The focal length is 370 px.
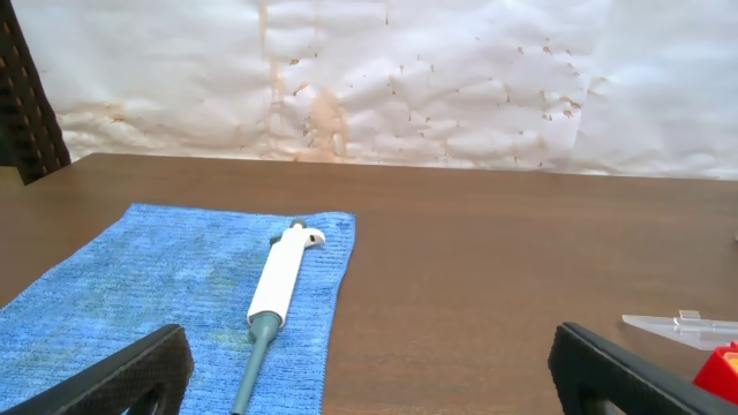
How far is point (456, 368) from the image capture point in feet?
0.937

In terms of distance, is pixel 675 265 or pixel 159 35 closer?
pixel 675 265

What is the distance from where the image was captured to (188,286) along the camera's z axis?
0.356m

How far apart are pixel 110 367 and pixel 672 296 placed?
17.78 inches

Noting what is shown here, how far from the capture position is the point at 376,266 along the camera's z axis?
1.284 feet

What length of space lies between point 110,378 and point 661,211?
2.036ft

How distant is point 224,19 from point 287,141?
0.652 feet

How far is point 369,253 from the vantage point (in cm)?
41.1

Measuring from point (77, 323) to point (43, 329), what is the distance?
0.025m

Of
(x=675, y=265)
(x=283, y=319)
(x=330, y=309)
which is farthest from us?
(x=675, y=265)

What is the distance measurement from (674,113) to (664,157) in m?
0.068

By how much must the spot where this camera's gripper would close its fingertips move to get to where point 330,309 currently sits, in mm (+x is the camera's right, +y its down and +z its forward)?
(-28, 54, 236)

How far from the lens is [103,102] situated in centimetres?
61.7

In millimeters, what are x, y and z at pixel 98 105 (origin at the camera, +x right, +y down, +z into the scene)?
(-439, -173, 620)

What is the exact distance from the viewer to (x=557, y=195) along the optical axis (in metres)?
0.535

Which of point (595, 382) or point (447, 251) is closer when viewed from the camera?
point (595, 382)

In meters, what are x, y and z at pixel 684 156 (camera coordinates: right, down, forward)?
(0.504, -0.082, 0.578)

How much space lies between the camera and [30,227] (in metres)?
0.445

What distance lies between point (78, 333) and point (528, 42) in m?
0.619

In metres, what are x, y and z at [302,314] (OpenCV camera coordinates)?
(-0.051, 0.092, 0.328)

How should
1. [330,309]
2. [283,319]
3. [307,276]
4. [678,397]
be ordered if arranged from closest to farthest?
[678,397] < [283,319] < [330,309] < [307,276]

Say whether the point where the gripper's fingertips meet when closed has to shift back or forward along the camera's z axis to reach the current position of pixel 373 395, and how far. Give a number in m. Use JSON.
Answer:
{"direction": "forward", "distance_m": 0.168}

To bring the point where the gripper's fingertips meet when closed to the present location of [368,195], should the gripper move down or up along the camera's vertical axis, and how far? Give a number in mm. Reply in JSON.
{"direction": "up", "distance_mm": 55}

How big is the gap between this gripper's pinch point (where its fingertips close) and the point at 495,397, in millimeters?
218

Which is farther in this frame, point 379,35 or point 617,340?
point 379,35

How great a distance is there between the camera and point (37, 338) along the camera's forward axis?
29.9 centimetres

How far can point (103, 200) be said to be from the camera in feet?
1.659
